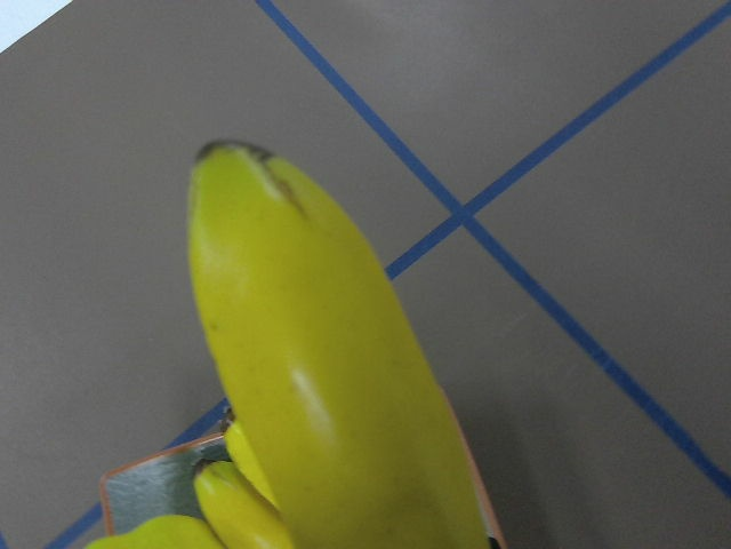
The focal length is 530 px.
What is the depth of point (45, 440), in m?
0.39
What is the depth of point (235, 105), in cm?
42.3
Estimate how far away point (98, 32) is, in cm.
47.1
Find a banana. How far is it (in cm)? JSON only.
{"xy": [331, 388], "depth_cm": 10.5}
